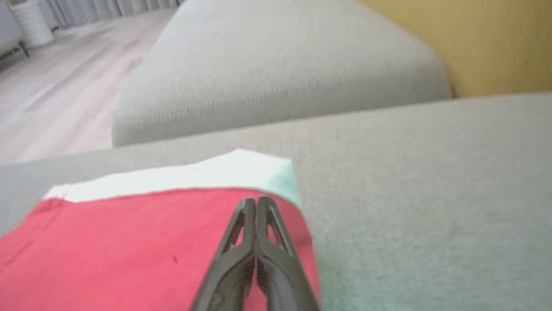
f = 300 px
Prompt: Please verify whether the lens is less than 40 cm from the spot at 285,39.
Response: No

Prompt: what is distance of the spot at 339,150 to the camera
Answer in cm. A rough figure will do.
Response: 24

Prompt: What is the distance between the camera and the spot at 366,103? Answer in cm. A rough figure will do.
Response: 46

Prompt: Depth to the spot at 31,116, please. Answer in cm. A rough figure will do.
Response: 136

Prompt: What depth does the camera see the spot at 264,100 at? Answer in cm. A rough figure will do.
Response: 46

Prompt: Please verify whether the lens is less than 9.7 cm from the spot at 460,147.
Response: No

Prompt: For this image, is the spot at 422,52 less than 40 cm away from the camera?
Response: No

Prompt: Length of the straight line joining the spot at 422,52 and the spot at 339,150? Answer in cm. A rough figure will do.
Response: 35

